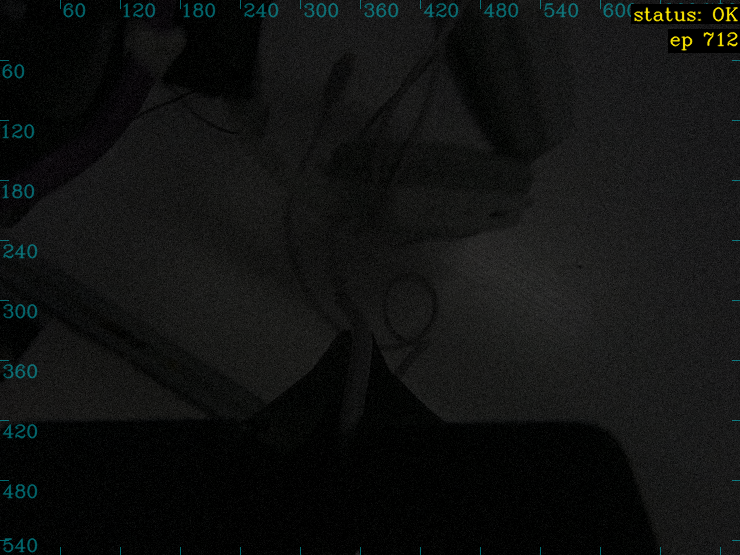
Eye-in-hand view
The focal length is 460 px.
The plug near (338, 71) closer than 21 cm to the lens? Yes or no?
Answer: No.
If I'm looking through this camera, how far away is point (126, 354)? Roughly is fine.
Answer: 39 cm.
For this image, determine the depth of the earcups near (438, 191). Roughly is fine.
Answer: 25 cm.
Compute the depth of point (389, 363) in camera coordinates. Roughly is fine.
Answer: 39 cm.
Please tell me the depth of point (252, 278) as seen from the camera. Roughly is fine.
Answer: 40 cm.
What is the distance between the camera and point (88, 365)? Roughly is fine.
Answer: 38 cm.
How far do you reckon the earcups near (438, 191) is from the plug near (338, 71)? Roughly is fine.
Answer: 24 cm.
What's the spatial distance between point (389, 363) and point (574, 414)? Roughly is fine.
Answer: 17 cm.
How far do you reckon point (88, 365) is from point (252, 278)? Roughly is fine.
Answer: 15 cm.
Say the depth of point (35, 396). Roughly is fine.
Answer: 37 cm.
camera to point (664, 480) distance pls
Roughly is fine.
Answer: 39 cm.
